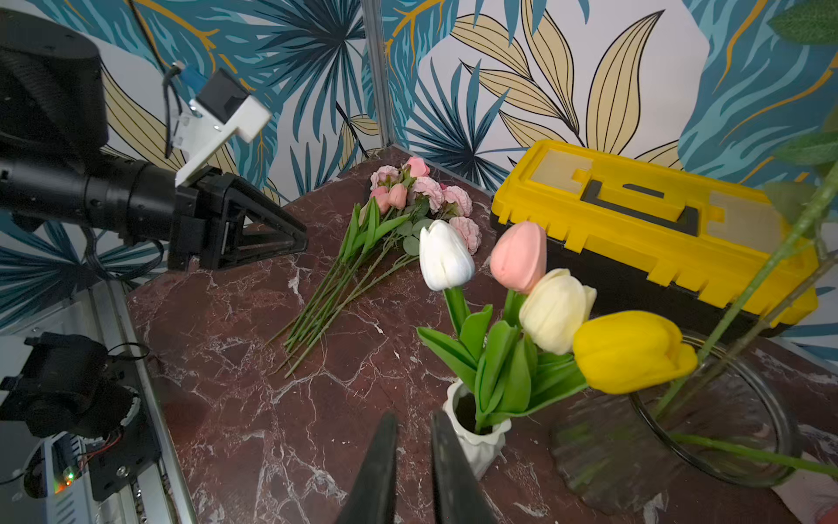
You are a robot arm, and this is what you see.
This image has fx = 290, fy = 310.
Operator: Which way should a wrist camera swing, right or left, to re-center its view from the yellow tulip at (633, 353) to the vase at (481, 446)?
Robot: left
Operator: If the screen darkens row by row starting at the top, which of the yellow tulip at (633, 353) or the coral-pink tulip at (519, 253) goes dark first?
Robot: the coral-pink tulip
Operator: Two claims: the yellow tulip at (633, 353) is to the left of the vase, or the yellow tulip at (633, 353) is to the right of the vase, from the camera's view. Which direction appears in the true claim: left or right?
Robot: right
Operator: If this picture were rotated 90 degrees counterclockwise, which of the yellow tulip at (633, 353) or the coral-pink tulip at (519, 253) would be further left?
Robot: the coral-pink tulip
